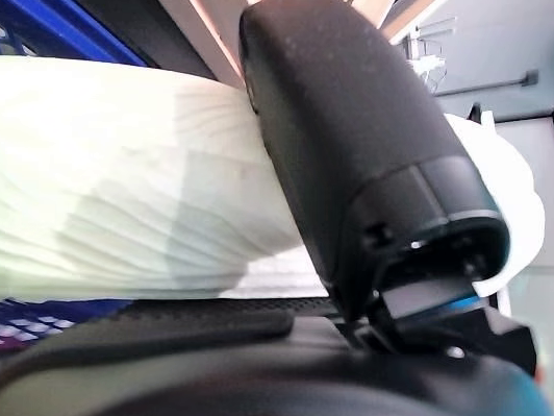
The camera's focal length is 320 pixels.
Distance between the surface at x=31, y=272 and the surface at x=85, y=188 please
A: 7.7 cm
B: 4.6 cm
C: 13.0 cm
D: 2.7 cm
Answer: D: 2.7 cm
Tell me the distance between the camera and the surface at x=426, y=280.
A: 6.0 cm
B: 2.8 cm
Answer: A: 6.0 cm
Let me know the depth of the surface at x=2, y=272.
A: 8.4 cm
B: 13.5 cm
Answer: A: 8.4 cm
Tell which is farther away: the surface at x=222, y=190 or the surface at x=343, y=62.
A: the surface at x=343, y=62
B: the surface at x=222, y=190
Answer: B: the surface at x=222, y=190
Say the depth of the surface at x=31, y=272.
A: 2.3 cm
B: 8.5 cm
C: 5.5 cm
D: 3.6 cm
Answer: B: 8.5 cm
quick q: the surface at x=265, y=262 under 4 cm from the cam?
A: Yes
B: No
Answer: B: No
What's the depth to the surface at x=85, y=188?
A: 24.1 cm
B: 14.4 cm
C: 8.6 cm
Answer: C: 8.6 cm
